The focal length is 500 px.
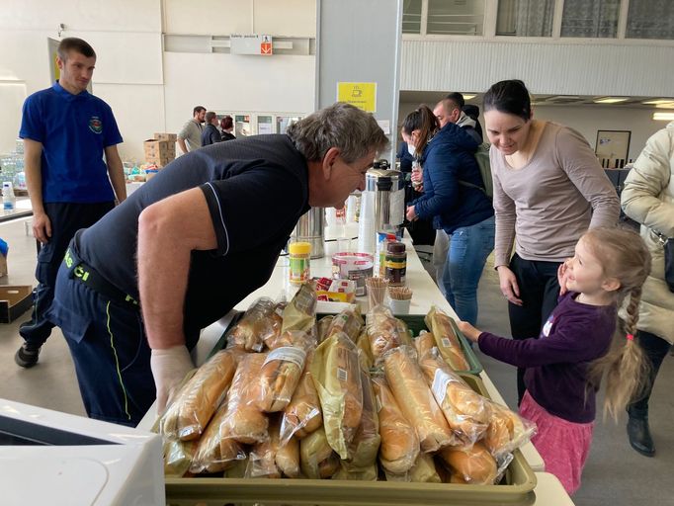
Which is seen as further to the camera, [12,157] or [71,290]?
[12,157]

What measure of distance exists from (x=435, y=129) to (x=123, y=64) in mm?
9196

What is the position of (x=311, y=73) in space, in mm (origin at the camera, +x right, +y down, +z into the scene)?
(-536, -3815, 10562)

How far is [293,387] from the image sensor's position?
778mm

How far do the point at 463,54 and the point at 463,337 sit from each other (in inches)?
393

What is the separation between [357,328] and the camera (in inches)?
46.3

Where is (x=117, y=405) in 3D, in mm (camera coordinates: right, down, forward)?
(-573, 398, 1294)

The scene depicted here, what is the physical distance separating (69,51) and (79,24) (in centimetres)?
933

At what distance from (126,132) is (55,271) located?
8915 millimetres

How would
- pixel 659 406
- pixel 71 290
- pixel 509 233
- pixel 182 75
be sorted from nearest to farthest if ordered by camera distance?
pixel 71 290 < pixel 509 233 < pixel 659 406 < pixel 182 75

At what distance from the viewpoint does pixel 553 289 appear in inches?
74.2

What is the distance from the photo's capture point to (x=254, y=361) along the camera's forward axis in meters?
0.89

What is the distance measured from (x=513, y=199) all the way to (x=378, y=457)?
1525mm

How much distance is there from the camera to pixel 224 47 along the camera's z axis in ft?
34.3

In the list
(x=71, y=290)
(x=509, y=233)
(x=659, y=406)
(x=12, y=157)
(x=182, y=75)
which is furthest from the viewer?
(x=182, y=75)

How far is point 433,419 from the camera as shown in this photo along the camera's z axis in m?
0.76

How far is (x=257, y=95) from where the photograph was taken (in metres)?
10.7

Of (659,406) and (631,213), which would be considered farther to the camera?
(659,406)

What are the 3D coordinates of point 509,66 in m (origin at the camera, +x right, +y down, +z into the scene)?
(3.49, -3.77, 10.04)

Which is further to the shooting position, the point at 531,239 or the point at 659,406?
the point at 659,406

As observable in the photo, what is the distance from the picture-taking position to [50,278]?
2707 mm

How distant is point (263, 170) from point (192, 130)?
756 cm

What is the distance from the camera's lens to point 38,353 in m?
2.98
